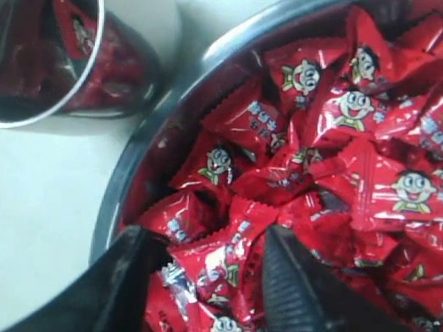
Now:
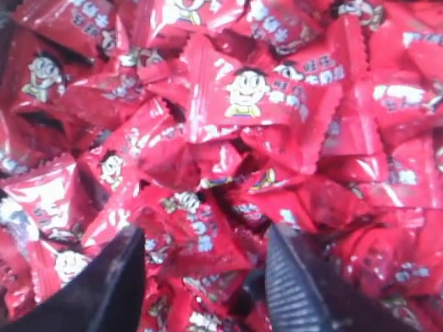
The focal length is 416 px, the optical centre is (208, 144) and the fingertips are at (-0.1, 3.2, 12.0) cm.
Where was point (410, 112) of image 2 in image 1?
out of view
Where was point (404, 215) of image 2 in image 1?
out of view
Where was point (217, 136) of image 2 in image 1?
[382, 227]
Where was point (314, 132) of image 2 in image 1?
out of view
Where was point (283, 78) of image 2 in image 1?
out of view
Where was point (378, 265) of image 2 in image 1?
out of view
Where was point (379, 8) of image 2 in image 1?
out of view
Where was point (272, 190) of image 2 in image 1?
[435, 284]
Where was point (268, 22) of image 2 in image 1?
[436, 135]
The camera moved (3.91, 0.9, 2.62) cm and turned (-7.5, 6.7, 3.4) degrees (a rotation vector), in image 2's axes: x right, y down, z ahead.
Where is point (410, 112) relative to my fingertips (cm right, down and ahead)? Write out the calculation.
Match in image 1: out of view, so can't triangulate
Estimated depth ≈ 11.5 cm
Right of the camera = (x − centre x) × depth ÷ focal length = (410 − 208) × 11.5 ÷ 416 = 5.6 cm
Down from the camera = (y − centre y) × depth ÷ focal length = (112 − 144) × 11.5 ÷ 416 = -0.9 cm
From the fingertips = (right, down, depth) − fingertips = (5.6, -0.9, 11.5) − (-0.1, 3.2, 12.0) = (5.7, -4.1, -0.5) cm
Between the fingers? no
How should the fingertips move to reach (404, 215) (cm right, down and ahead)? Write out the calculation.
Match in image 1: out of view, so can't triangulate
Estimated depth ≈ 12.6 cm
Right of the camera = (x − centre x) × depth ÷ focal length = (404 − 208) × 12.6 ÷ 416 = 5.9 cm
Down from the camera = (y − centre y) × depth ÷ focal length = (215 − 144) × 12.6 ÷ 416 = 2.2 cm
From the fingertips = (right, down, depth) − fingertips = (5.9, 2.2, 12.6) − (-0.1, 3.2, 12.0) = (6.0, -1.0, 0.6) cm
Between the fingers? no
